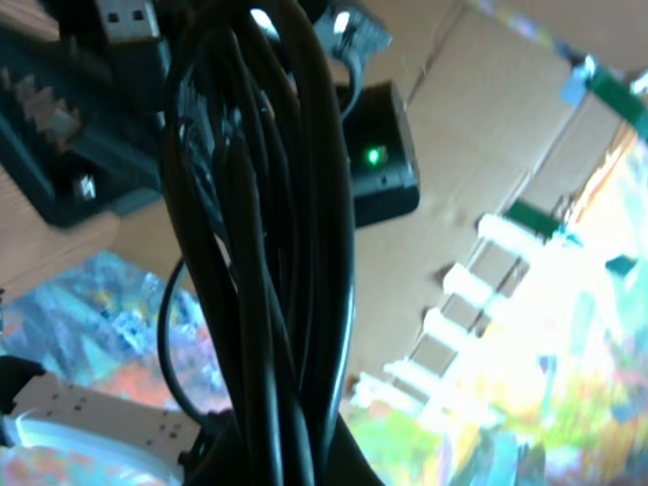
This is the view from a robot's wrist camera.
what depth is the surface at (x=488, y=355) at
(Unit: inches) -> I'd say 41.5 in.
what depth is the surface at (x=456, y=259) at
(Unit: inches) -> I'd say 38.8 in.
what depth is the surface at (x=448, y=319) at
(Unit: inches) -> I'd say 40.5 in.
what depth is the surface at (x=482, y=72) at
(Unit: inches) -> I'd say 34.5 in.
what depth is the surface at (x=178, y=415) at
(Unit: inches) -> I'd say 17.5 in.
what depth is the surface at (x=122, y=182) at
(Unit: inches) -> I'd say 5.8 in.
